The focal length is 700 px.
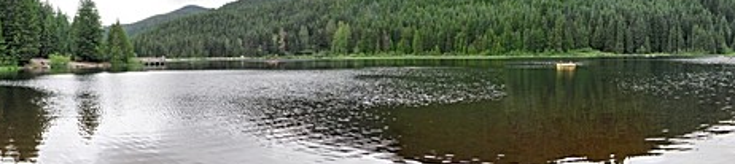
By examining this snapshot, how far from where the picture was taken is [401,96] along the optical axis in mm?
53571

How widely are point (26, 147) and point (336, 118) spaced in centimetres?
1522

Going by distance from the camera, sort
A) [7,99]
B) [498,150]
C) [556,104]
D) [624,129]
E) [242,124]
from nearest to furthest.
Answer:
[498,150]
[624,129]
[242,124]
[556,104]
[7,99]

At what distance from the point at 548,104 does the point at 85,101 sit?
115 feet

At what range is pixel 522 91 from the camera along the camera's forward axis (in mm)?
57215

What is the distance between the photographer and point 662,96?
49.2 m

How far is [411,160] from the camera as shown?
25754 mm

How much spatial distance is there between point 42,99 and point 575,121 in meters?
41.3

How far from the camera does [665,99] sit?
46596mm

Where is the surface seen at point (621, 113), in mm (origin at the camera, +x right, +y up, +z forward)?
(14408, -1819, 38416)

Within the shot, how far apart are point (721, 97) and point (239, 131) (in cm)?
3368

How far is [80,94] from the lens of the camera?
62.8m

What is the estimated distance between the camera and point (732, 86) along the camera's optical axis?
5802cm

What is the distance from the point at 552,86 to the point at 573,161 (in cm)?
3909

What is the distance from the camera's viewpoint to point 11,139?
3403 cm

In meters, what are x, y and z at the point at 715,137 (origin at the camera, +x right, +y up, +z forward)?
(15.04, -2.43, 28.90)

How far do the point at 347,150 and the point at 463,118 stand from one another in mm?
11352

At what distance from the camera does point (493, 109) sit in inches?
1680

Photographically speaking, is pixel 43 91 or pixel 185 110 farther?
pixel 43 91

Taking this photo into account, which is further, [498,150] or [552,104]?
[552,104]

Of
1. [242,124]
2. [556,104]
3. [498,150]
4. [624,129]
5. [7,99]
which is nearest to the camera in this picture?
[498,150]

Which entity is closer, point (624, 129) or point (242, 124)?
point (624, 129)

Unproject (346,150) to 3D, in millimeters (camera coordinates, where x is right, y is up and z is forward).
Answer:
(-801, -2731, 28307)
